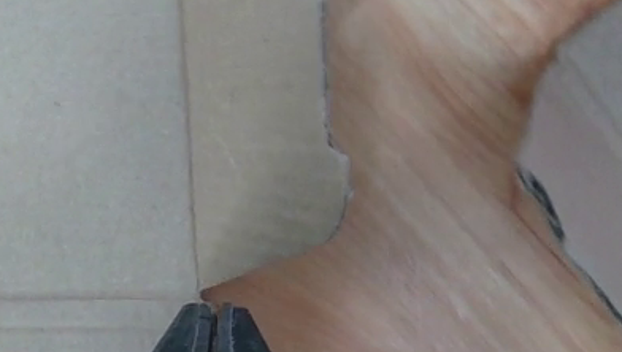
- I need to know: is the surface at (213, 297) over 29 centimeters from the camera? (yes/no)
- no
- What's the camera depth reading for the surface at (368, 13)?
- about 14.7 centimeters
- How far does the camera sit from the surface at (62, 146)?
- about 14.6 centimeters
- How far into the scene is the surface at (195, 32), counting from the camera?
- about 14.4 centimeters
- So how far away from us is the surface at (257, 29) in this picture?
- about 14.4 centimeters
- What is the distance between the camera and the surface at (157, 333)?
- about 15.1 centimeters
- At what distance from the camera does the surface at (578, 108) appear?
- about 14.8 centimeters
